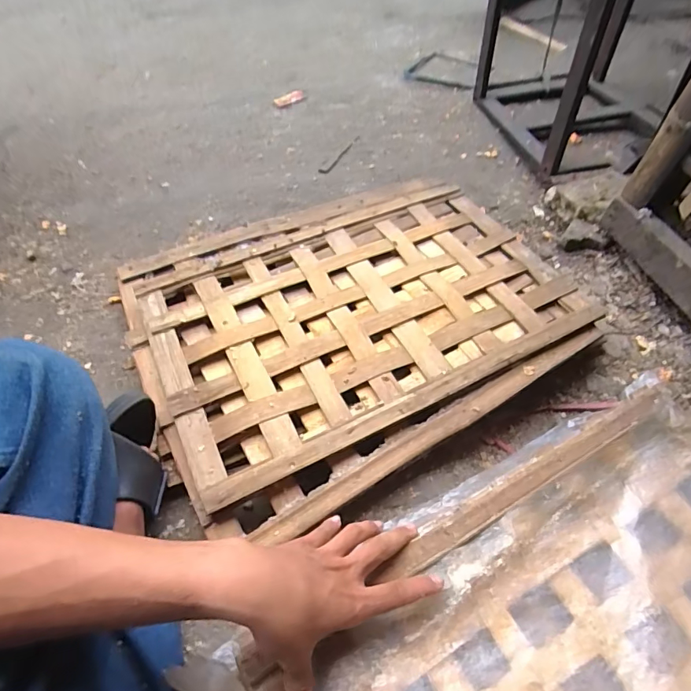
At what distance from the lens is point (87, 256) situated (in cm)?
72.9

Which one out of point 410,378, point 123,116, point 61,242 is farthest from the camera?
point 123,116

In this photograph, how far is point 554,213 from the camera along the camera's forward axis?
2.637 ft

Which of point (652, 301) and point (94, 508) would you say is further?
point (652, 301)

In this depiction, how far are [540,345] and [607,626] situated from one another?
11.70 inches

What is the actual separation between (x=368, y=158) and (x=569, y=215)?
40.2cm

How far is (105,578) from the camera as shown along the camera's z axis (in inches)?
10.54

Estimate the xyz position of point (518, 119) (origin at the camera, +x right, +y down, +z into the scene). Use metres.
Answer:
(0.397, -0.520, 1.026)

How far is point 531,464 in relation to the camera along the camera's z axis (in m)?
0.456

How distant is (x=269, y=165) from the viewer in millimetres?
895

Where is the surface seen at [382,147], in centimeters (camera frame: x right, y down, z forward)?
(7.8, -42.3, 95.4)

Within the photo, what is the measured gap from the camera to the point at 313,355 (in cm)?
54.7

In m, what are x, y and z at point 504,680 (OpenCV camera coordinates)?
(0.126, 0.265, 0.353)

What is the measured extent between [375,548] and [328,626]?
0.255 feet

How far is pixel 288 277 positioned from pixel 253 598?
1.394ft

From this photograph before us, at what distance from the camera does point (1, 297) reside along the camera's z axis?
665 mm

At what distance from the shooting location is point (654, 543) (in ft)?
1.354

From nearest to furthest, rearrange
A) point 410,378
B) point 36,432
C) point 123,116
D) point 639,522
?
point 36,432, point 639,522, point 410,378, point 123,116

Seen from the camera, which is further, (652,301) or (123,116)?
(123,116)

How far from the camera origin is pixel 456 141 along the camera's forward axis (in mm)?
952

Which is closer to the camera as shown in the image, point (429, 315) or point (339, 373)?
point (339, 373)

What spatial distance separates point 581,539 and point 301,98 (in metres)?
1.062

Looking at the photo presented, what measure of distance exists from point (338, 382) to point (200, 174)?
585 mm
